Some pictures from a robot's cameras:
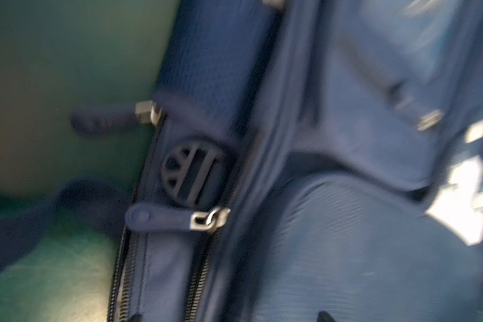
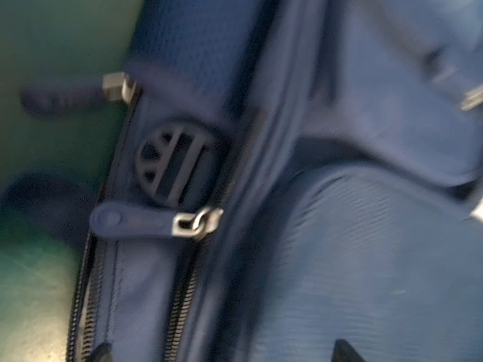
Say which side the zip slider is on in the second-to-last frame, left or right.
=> Left.
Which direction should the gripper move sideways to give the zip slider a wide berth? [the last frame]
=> Right.
